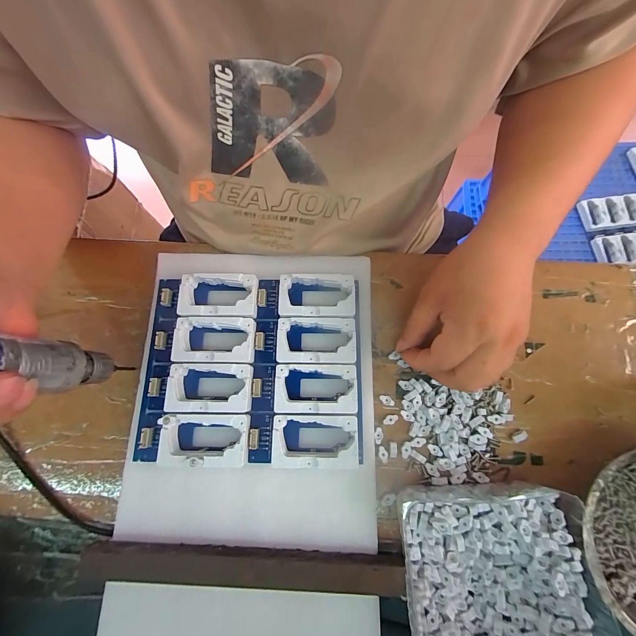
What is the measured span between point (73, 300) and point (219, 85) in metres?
0.24

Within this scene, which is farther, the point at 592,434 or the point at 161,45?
the point at 592,434

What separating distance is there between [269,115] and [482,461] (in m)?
0.33

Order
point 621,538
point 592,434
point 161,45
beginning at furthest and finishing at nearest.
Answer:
1. point 592,434
2. point 621,538
3. point 161,45

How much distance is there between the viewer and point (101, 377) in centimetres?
22.9

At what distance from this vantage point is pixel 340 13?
5.97 inches

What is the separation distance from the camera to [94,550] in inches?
8.58

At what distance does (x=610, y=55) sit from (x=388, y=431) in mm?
332

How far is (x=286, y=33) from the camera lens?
165 mm

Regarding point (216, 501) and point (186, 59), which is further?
point (216, 501)

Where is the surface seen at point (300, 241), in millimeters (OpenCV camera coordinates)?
(-16, -71, 275)

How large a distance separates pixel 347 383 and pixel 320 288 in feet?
0.30

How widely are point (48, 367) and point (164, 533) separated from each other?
15.4cm

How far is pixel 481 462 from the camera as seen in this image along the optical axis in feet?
0.83

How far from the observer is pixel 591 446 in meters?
0.25

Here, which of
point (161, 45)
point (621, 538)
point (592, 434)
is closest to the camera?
point (161, 45)

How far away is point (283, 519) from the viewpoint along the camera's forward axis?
0.24 m

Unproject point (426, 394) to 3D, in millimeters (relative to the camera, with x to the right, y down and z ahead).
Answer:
(98, 69, 265)

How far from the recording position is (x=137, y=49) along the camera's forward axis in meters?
0.17

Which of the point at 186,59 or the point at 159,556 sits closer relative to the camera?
the point at 186,59

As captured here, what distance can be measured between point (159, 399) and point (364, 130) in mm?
270

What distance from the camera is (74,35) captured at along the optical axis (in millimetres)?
165

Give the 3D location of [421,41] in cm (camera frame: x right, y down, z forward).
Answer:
(5.7, -15.1, 16.1)
